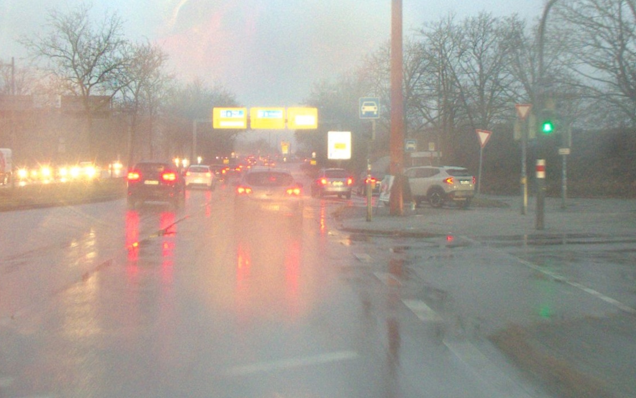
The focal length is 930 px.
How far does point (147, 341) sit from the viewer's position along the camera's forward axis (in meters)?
8.26

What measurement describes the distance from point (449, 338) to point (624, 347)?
1.48 meters

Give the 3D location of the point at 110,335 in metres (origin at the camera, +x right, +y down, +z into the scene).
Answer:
(-1.89, 1.18, 8.41)

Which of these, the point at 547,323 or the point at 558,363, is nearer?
the point at 558,363

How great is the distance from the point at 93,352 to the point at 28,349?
55 cm

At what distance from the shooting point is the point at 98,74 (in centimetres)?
5773

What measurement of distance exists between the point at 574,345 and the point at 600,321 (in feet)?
4.76

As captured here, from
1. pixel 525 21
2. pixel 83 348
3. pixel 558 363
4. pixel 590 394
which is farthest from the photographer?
pixel 525 21

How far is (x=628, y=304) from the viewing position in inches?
426

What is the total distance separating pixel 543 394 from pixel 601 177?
3938 centimetres

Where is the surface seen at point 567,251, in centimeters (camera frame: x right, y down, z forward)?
(995, 200, 3767)

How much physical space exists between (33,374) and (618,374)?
4.35 m

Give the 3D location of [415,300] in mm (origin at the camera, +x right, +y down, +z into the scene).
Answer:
(1139, 1128, 10978)

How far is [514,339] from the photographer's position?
335 inches

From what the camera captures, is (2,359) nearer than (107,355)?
Yes

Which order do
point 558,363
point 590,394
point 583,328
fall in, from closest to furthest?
point 590,394, point 558,363, point 583,328

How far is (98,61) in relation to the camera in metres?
56.0

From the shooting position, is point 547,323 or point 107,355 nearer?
point 107,355

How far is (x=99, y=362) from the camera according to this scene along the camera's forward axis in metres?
7.22

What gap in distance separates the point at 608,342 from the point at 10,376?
16.4 ft

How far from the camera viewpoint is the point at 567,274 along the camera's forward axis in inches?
1478

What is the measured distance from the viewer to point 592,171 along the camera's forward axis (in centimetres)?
4588

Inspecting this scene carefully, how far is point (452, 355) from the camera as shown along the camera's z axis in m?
8.24
